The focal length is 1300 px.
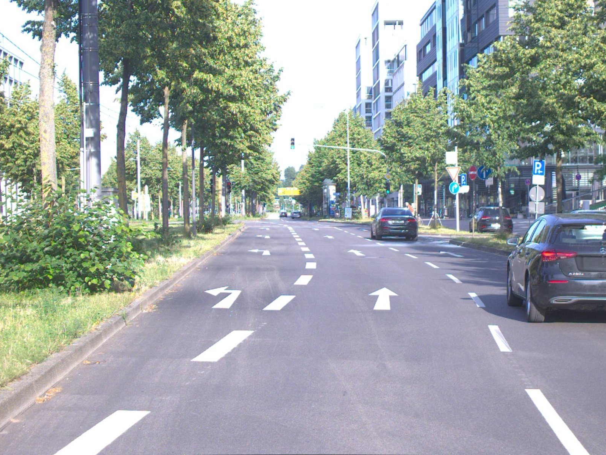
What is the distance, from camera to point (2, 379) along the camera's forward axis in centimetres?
967

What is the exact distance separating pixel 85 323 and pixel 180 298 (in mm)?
7647

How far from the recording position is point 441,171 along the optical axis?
7840cm

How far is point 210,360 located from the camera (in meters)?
13.0

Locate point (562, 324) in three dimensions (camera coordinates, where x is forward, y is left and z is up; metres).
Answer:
(17.06, -3.41, -1.27)

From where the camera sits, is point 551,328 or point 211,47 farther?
point 211,47

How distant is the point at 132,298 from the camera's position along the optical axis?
1841cm

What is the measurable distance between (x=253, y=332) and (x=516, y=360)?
3.57 m

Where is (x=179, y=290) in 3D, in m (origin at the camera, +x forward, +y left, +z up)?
(22.56, 2.15, -1.08)

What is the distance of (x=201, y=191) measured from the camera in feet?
162

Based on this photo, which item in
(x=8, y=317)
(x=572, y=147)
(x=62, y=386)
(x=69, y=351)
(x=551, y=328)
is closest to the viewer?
(x=62, y=386)

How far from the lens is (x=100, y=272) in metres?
18.8

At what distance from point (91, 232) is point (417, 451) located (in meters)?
11.4

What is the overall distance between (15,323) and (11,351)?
7.22ft

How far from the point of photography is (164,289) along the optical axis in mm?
21067

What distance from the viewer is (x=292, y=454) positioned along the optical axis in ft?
26.8

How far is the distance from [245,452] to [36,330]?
20.2ft

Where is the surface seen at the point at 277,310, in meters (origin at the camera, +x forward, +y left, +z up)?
(18.83, 0.38, -1.20)

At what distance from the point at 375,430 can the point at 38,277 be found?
10594 millimetres

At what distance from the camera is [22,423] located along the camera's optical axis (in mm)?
9096

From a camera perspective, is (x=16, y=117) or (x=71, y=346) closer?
(x=71, y=346)

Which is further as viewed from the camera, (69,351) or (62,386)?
(69,351)

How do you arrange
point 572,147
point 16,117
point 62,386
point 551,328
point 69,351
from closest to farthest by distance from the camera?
point 62,386 → point 69,351 → point 551,328 → point 572,147 → point 16,117
